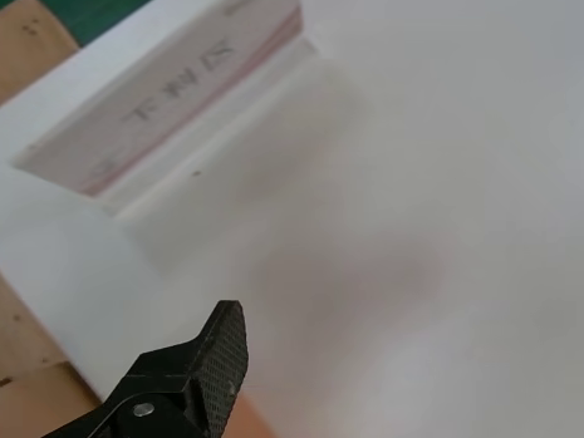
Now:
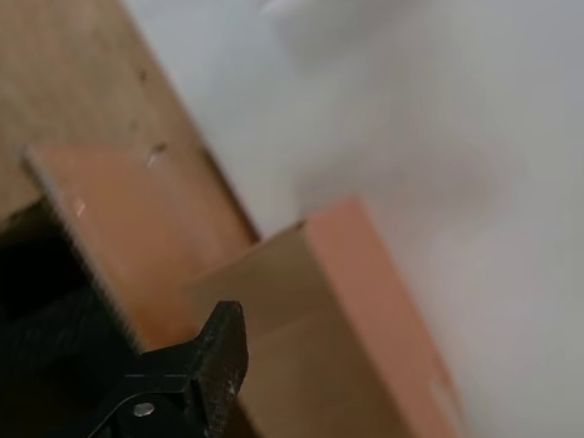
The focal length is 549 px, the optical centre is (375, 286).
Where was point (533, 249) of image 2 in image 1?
[419, 403]
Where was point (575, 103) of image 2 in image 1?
[428, 259]
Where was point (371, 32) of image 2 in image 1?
[221, 221]
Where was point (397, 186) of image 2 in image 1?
[271, 363]
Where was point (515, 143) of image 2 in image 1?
[380, 304]
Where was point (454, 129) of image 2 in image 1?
[318, 300]
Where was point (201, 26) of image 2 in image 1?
[46, 237]
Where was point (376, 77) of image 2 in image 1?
[232, 261]
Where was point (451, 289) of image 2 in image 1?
out of view
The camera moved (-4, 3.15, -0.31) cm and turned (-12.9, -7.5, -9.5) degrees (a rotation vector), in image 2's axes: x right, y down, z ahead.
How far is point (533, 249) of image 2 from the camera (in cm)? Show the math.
In image 1: (419, 403)
Lens distortion: small
Without the rotation = (419, 403) rotated by (12.9, 7.5, 9.5) degrees = (481, 291)
Disparity in x = 481 - 533 = -52 px
Pixels from centre = 481 - 375 = 106 px
Depth = (focal length · move right - pixels from centre · move ahead) / disparity = (549 · (-4) - 106 · (-0.31)) / (-52) = (-2196 - (-32.86)) / (-52) = -2163.14 / (-52) = 41.6 cm
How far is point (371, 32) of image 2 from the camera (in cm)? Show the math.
In image 1: (221, 221)
Lens distortion: small
Without the rotation = (221, 221) rotated by (12.9, 7.5, 9.5) degrees = (313, 74)
Disparity in x = 313 - 371 = -58 px
Pixels from centre = 313 - 375 = -62 px
Depth = (focal length · move right - pixels from centre · move ahead) / disparity = (549 · (-4) - (-62) · (-0.31)) / (-58) = (-2196 - 19.22) / (-58) = -2215.22 / (-58) = 38.2 cm
